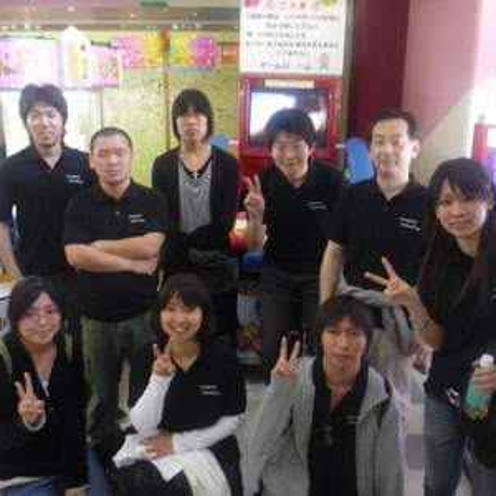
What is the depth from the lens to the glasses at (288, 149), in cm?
221.0
